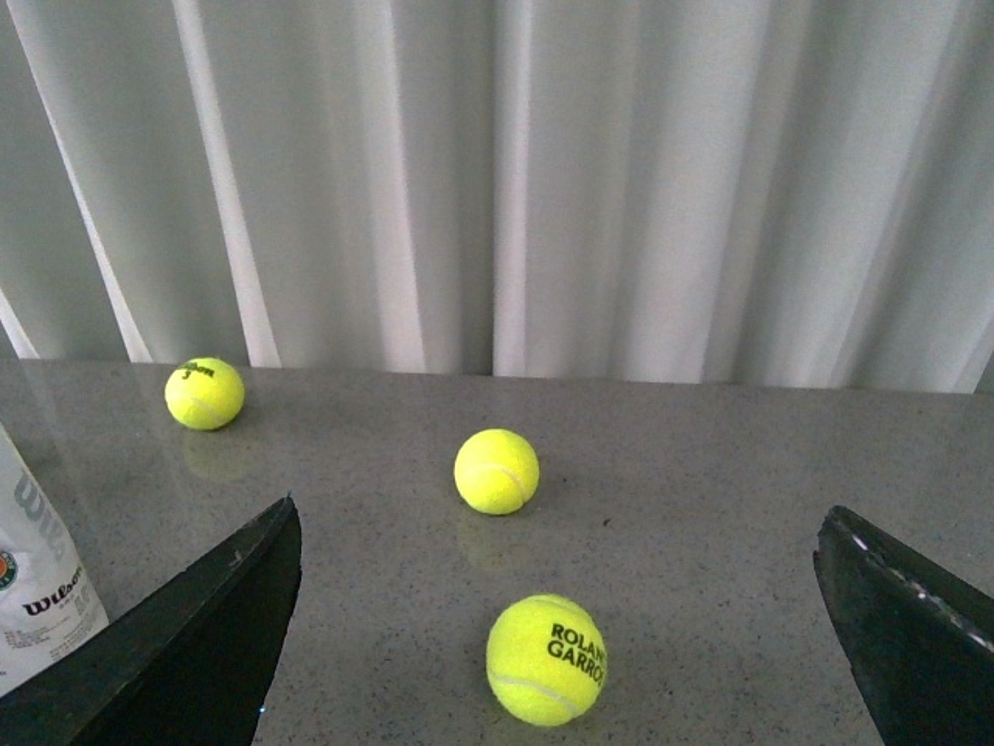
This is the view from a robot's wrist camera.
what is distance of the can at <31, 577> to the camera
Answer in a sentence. The distance from the camera to the can at <31, 577> is 30.6 centimeters.
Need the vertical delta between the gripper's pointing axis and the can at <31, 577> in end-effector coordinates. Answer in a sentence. To line the gripper up with the can at <31, 577> in its own frame, it must move 16.9 centimeters down.
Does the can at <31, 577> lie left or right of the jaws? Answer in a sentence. With the gripper as reference, the can at <31, 577> sits to the left.
